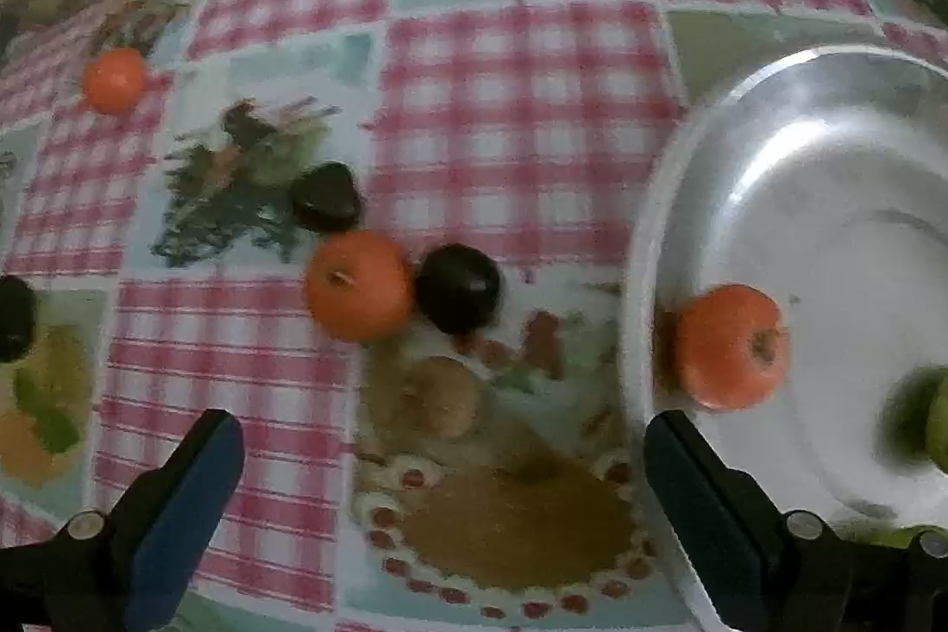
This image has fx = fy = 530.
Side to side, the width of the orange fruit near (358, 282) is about 3 cm.
